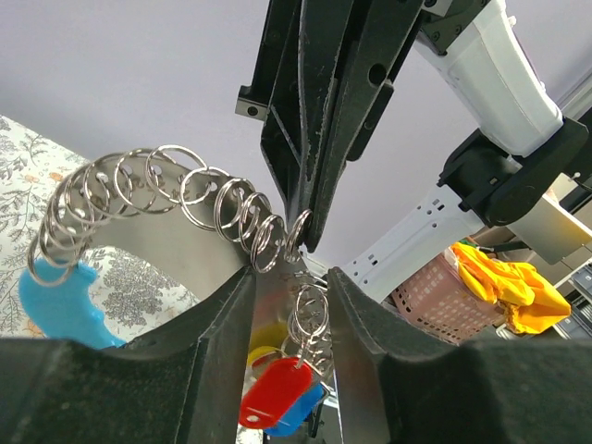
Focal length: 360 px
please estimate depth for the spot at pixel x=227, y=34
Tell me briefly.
From the viewpoint of this photo, the spot at pixel x=227, y=34 is 24.1 inches away.
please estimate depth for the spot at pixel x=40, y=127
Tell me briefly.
From the viewpoint of this photo, the spot at pixel x=40, y=127 is 26.3 inches away.
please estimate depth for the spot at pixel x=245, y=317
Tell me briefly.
From the viewpoint of this photo, the spot at pixel x=245, y=317 is 4.8 inches away.
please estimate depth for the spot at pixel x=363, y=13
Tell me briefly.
From the viewpoint of this photo, the spot at pixel x=363, y=13 is 5.9 inches away.
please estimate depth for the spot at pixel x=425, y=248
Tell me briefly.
From the viewpoint of this photo, the spot at pixel x=425, y=248 is 17.0 inches away.
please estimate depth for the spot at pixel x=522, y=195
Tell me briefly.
From the viewpoint of this photo, the spot at pixel x=522, y=195 is 15.1 inches away.
